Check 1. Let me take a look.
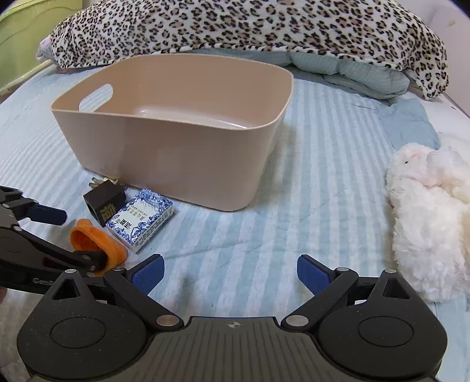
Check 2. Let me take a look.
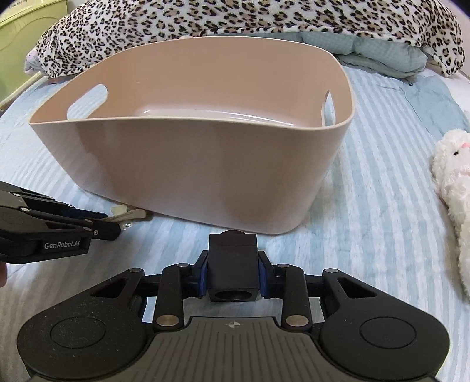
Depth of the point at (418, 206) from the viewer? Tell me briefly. The depth is 7.1 inches.
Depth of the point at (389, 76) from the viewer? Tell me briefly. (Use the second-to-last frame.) About 16.6 inches from the camera.
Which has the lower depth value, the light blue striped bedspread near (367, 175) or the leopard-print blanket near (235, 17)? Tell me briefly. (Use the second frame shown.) I'd say the light blue striped bedspread.
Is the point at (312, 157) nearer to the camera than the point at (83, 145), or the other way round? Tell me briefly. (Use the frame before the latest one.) Closer: the point at (83, 145)
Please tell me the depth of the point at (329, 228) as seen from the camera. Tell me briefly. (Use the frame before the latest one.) 9.0 inches.
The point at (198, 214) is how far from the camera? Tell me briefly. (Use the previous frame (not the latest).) 9.2 inches or so.
